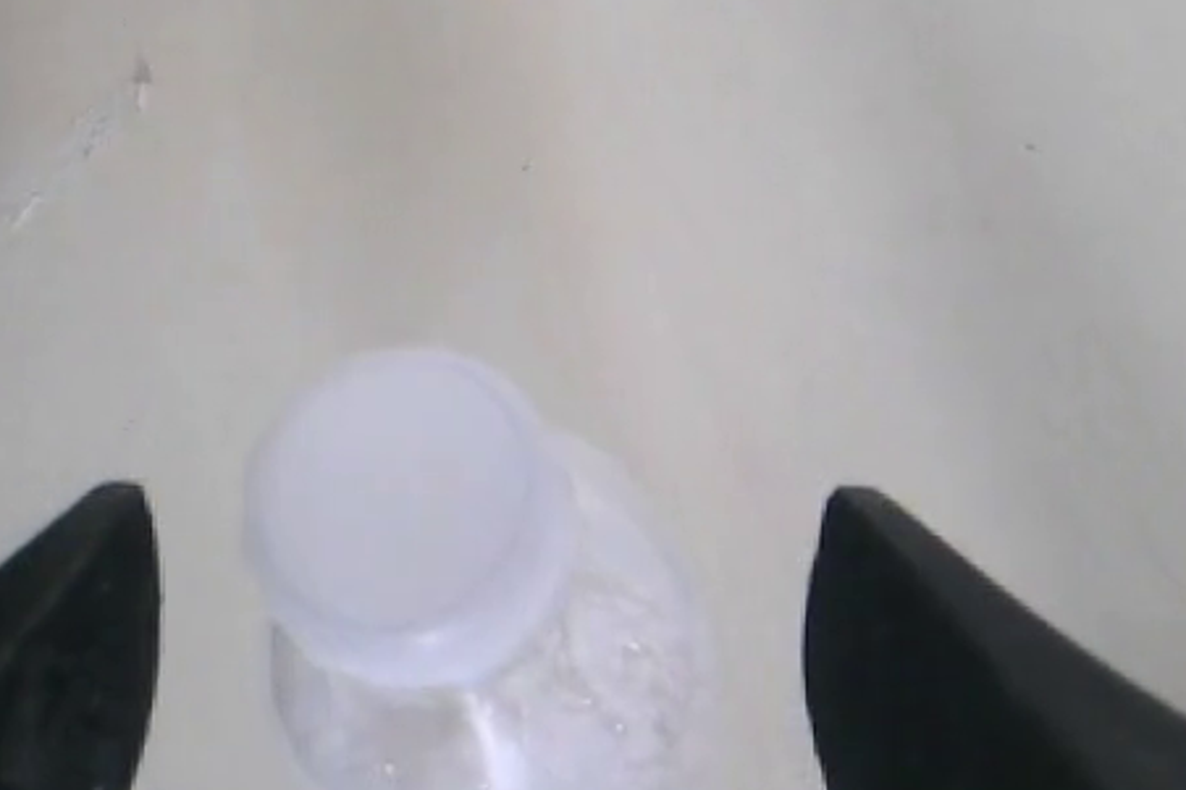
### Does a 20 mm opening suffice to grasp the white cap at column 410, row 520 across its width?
No.

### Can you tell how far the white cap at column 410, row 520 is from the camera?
Estimated at 12.5 cm.

